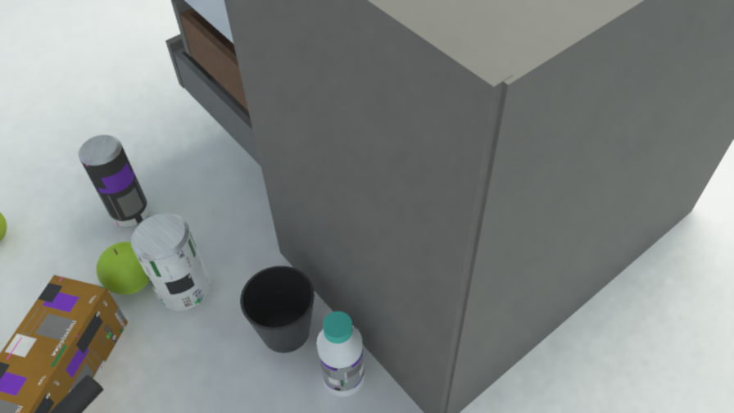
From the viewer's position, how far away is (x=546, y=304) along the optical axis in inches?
26.88

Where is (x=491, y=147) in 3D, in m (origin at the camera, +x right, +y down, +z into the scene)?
(0.073, -0.035, 0.379)

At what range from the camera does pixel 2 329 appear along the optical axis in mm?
805

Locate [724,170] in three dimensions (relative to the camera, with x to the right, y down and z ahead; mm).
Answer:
(519, -53, 943)

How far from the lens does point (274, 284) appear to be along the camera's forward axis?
0.774m

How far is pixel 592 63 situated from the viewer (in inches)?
15.43

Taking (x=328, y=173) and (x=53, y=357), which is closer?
(x=328, y=173)

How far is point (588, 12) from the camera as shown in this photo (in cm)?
37.8

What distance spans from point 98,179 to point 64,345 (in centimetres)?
22.1

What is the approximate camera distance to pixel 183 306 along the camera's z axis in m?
0.804

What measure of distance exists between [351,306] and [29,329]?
0.353m

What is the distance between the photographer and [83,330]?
716mm

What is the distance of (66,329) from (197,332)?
150 millimetres

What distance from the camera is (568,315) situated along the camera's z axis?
0.787m

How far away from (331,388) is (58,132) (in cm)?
62.4

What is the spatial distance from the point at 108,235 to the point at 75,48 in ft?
1.473

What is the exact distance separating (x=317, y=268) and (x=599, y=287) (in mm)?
349

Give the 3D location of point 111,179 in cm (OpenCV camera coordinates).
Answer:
(-32.4, -3.5, 82.3)

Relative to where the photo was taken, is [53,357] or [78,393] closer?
[78,393]

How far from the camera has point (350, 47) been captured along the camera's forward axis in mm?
436

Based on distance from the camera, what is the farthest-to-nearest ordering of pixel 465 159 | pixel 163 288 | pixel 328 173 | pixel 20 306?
pixel 20 306 → pixel 163 288 → pixel 328 173 → pixel 465 159

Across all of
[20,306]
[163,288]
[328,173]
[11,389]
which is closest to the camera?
[328,173]
